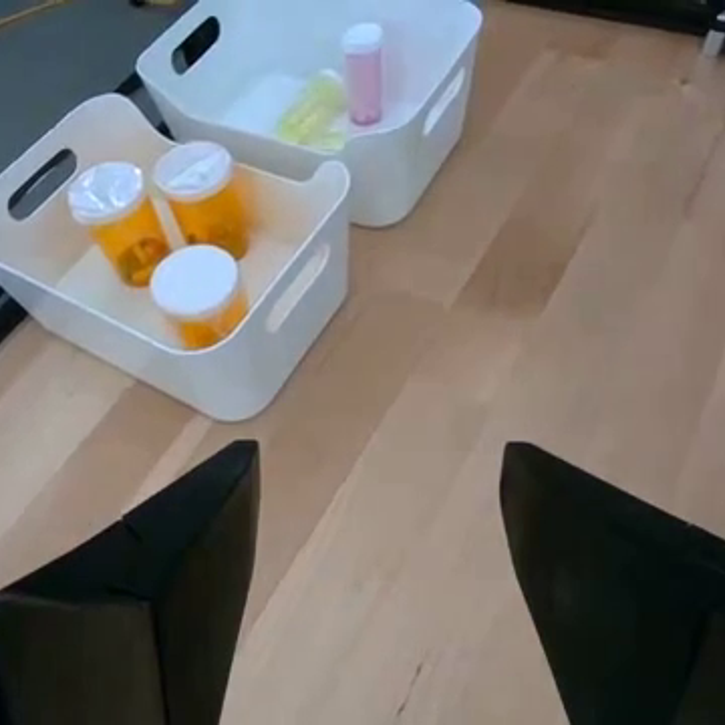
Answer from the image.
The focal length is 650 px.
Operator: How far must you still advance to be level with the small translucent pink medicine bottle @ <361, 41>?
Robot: Around 15 in to go.
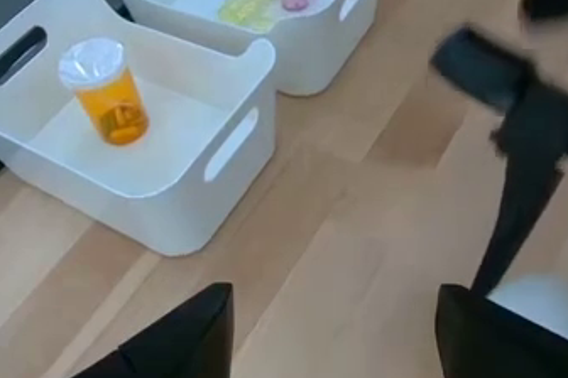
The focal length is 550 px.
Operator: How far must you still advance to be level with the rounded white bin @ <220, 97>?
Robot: Around 13 in to go.
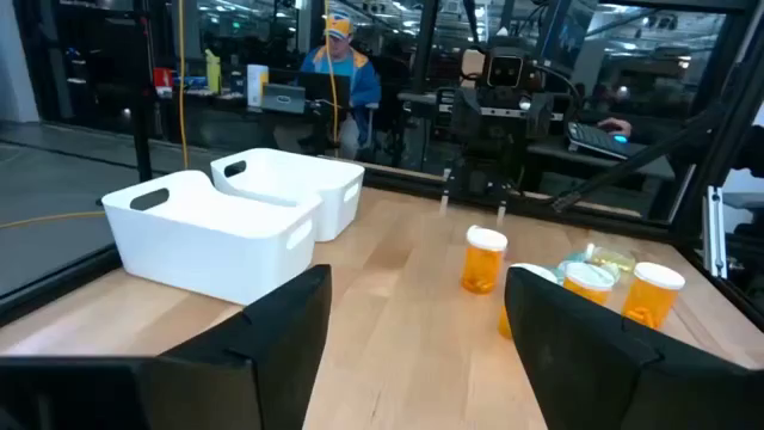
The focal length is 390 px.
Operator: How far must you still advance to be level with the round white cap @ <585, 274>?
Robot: Around 10 in to go.
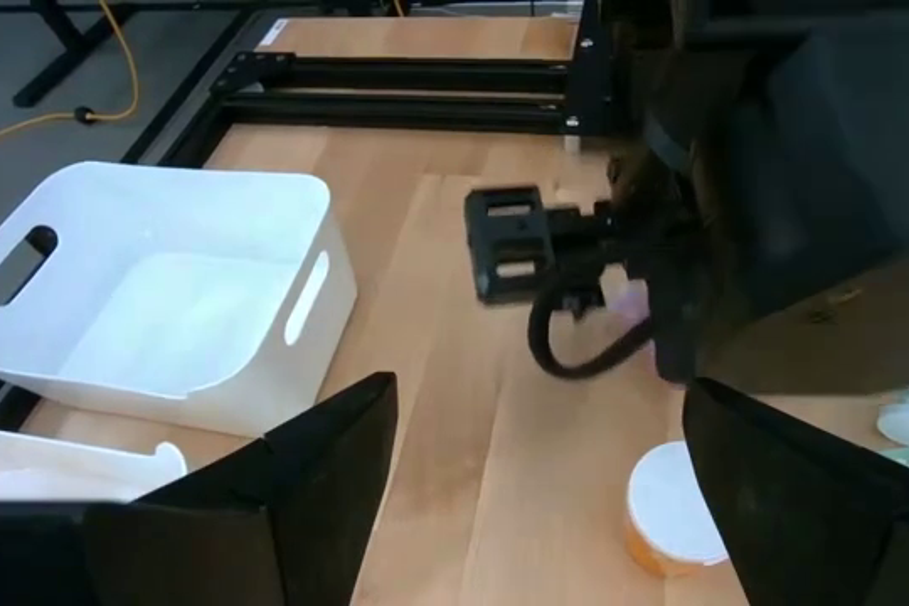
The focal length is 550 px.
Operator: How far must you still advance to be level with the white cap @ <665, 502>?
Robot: Around 3 in to go.
